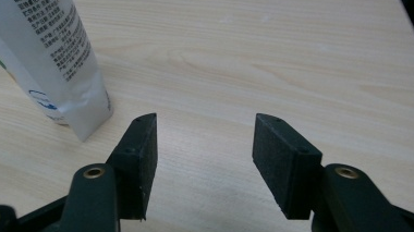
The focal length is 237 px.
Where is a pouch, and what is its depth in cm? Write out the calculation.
Pixel: (48, 51)
Edges: (9, 73), (77, 12)
Size in pixels = √((77 − 9)² + (73 − 12)²) = 91 px
Physical size ≈ 5.0 cm
Depth = focal length × physical size / size in pixels = 237 × 5.0 / 91 = 13.0 cm
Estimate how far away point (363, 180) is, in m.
0.062
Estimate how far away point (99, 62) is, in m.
0.227
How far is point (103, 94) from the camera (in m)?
0.168
